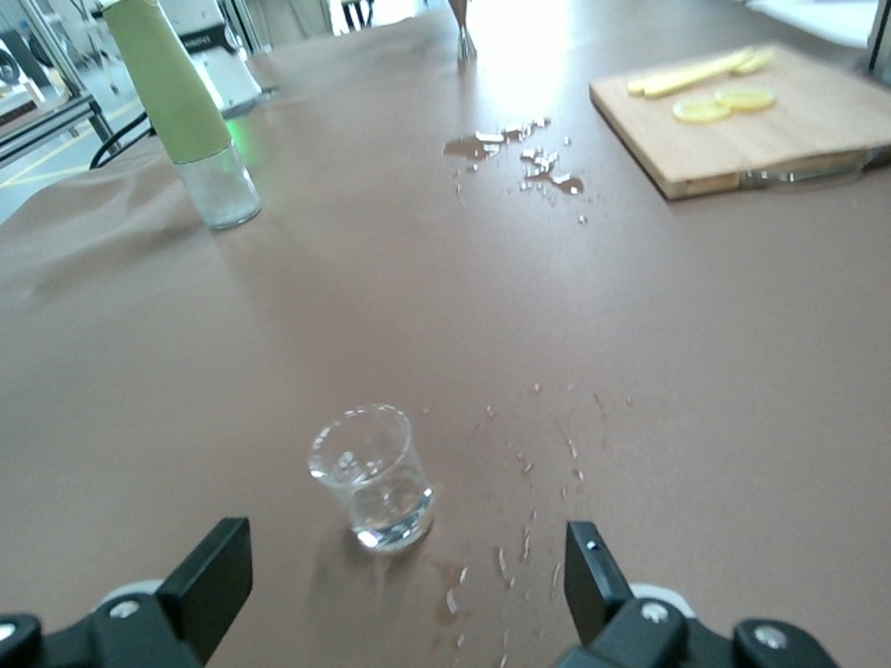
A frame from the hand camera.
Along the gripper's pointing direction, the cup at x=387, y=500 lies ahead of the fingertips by 0.08 meters.
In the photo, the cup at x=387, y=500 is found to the left of the gripper.
